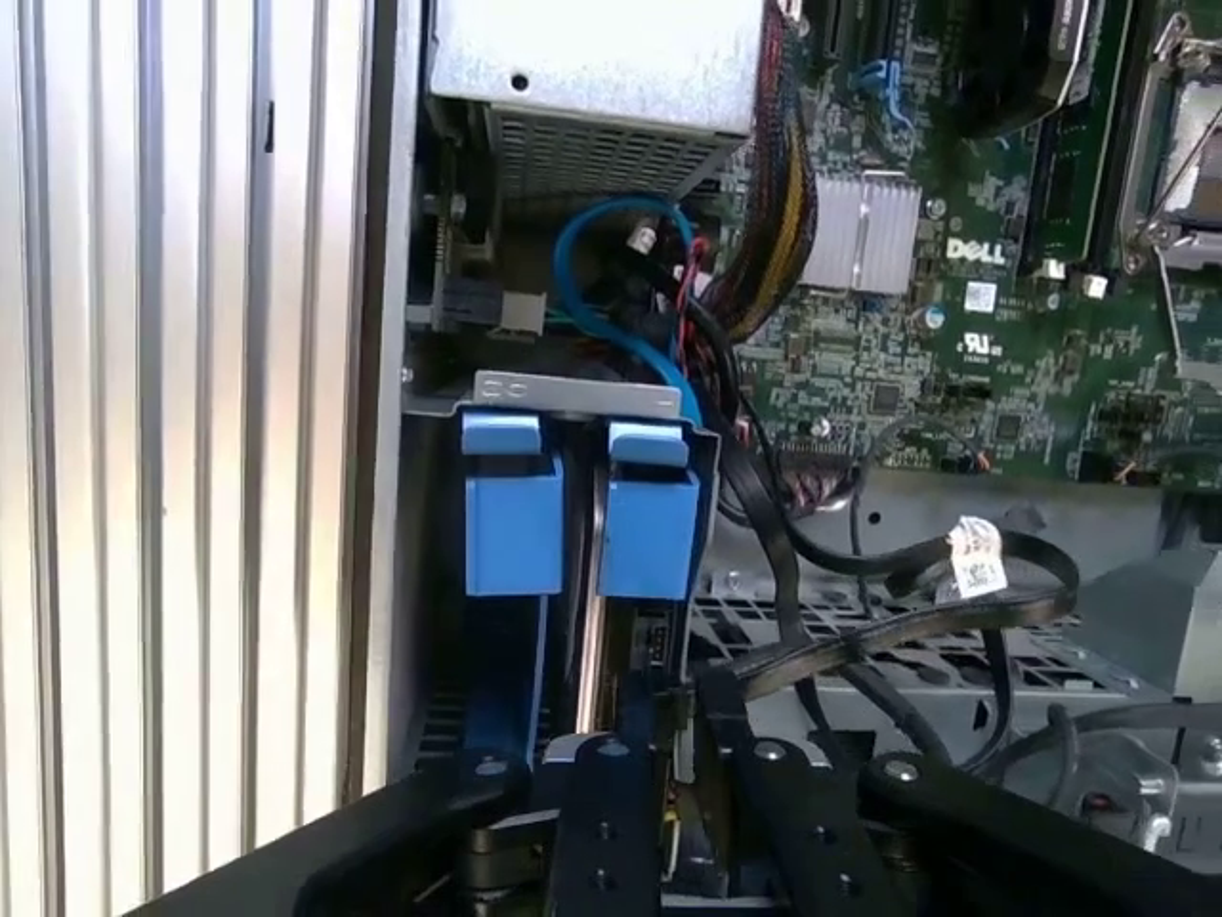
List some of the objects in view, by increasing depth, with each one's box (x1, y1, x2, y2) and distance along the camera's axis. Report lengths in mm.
- silver heatsink: [428, 0, 764, 203]; 141 mm
- black flat cable: [729, 590, 1064, 701]; 187 mm
- black flat cable: [695, 386, 853, 768]; 205 mm
- multicolored wire bundle: [705, 4, 817, 342]; 218 mm
- blue cable: [554, 197, 703, 426]; 219 mm
- black flat cable: [1046, 703, 1081, 812]; 223 mm
- black flat cable: [840, 663, 953, 762]; 238 mm
- black cooling fan: [955, 0, 1092, 138]; 239 mm
- black flat cable: [980, 701, 1222, 781]; 250 mm
- blue cable: [853, 59, 888, 97]; 275 mm
- silver heatsink: [802, 174, 922, 296]; 288 mm
- green motherboard: [739, 0, 1222, 489]; 318 mm

